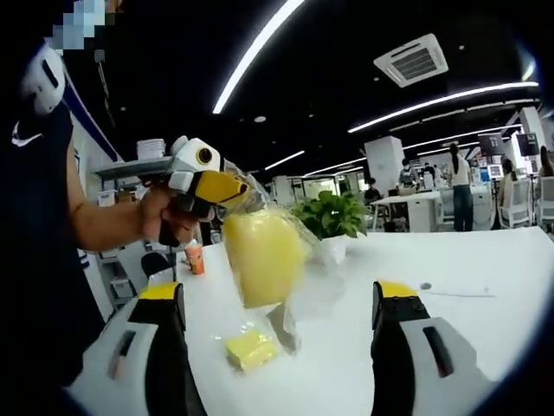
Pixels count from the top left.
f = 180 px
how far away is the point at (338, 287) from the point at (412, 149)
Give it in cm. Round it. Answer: 700 centimeters
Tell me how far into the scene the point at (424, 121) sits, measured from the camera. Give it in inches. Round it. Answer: 142 inches
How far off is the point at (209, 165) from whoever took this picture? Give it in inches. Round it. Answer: 10 inches
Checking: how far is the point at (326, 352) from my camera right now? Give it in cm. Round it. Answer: 27 centimeters
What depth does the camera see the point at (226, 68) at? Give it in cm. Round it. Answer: 181 centimeters
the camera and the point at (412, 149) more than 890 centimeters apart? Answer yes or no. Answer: no
